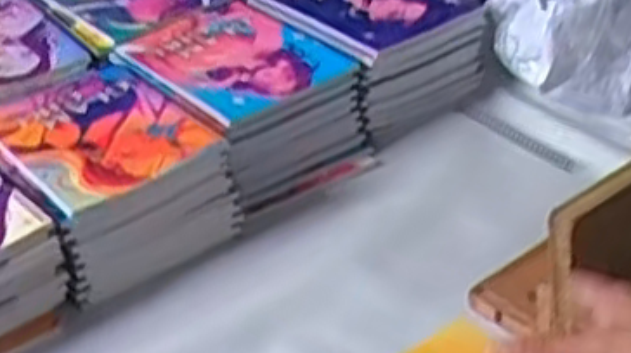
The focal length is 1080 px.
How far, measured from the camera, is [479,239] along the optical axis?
0.916 m

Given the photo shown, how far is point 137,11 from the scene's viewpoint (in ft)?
3.576

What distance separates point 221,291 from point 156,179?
10.1 centimetres

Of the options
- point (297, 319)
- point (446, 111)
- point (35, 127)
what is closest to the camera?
point (297, 319)

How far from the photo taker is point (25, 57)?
1.026 metres

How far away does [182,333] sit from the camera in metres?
0.803

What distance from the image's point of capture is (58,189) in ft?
2.757

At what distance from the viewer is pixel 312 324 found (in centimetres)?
81.0

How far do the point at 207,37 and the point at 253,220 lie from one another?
0.206m

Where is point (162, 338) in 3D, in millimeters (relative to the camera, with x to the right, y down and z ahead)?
(-114, 121, 803)

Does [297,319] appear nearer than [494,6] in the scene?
Yes

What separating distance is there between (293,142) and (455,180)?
0.491 feet

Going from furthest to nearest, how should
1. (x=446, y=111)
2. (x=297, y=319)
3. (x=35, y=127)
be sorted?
(x=446, y=111) → (x=35, y=127) → (x=297, y=319)

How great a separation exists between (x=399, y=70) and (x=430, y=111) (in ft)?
0.186

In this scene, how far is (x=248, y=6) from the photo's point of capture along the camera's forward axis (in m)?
1.071

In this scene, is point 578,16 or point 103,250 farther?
point 578,16

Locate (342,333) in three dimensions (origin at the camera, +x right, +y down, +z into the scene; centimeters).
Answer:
(2.0, 11.8, 80.8)

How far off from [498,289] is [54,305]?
13.42 inches

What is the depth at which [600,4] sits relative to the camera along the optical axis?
96.9cm

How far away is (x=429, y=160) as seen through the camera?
0.976 m

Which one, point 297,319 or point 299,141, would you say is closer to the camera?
point 297,319

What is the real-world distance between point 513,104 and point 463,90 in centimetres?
5.0

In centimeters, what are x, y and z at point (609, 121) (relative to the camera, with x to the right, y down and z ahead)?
(27.6, -5.1, 101.0)
